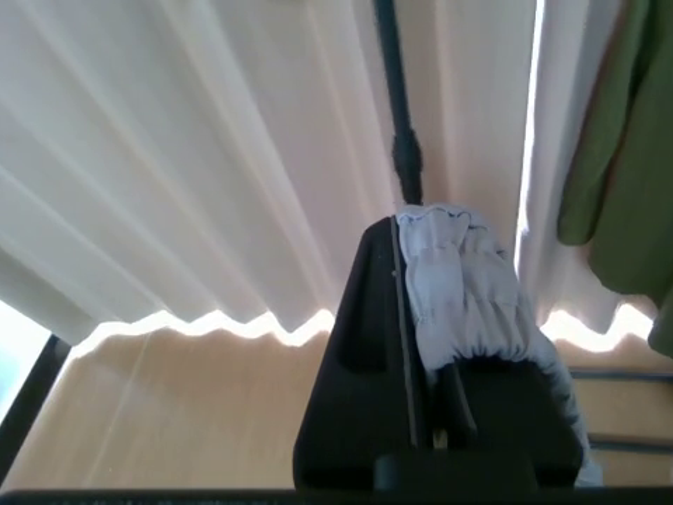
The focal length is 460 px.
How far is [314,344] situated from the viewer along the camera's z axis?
1.339 m

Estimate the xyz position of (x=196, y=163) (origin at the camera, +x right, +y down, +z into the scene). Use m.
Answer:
(-0.245, -0.159, 0.835)

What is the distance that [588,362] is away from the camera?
1.092 metres

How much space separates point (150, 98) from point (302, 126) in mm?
232

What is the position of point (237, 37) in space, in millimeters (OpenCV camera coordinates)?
(-128, -281, 609)

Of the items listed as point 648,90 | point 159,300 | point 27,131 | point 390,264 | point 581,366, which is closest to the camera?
point 390,264

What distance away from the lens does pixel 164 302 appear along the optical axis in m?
1.325

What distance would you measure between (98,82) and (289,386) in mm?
881

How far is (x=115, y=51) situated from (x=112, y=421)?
1.112 m

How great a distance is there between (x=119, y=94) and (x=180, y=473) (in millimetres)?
973

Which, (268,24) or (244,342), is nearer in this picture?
(268,24)

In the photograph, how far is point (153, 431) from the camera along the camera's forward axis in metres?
1.330

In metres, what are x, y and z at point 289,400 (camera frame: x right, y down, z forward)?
(-0.126, 0.402, 1.268)

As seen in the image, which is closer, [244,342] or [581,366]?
[581,366]

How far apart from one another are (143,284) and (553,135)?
1.078 m

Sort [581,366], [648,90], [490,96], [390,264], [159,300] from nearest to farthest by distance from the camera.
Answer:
[390,264] < [648,90] < [490,96] < [581,366] < [159,300]

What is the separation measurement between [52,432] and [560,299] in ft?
4.856

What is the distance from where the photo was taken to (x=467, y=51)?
0.602 m

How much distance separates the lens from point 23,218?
3.528ft

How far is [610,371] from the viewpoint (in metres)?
1.067

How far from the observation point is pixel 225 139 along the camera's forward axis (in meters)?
0.802

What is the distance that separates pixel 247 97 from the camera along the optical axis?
0.680m

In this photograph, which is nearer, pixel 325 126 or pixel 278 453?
pixel 325 126
